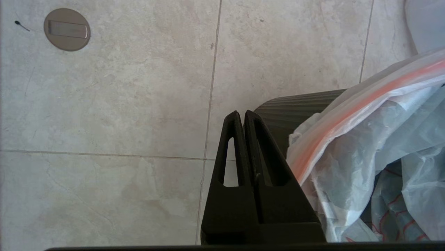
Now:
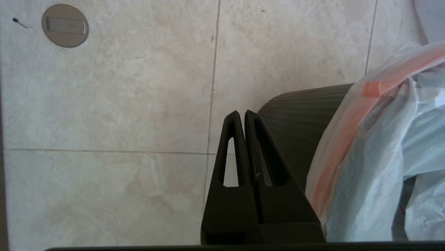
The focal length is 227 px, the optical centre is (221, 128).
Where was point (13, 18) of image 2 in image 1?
[15, 21]
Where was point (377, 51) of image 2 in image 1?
[371, 62]
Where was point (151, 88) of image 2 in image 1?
[150, 92]
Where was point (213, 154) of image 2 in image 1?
[210, 159]
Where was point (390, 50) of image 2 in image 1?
[383, 62]
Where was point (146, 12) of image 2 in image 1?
[148, 18]
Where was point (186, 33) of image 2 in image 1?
[186, 40]
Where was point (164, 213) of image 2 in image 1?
[160, 218]
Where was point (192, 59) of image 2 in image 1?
[191, 66]
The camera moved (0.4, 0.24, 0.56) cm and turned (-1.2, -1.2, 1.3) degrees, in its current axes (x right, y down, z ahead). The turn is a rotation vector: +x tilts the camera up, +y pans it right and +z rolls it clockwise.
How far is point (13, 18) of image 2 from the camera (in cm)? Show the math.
Match in image 1: (15, 21)
Lens distortion: small
Corrected for the turn = (15, 21) rotated by (1.2, 1.2, -1.3) degrees = (19, 22)
Parallax in x = 19 - 13 = 6 px, too small to triangulate
Depth ~ 31.5 cm
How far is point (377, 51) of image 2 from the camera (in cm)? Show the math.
Match in image 1: (371, 62)
Lens distortion: small
Corrected for the turn = (371, 62) rotated by (1.2, 1.2, -1.3) degrees = (377, 52)
Parallax in y = 52 - 51 = 1 px, too small to triangulate
Depth ~ 45.3 cm
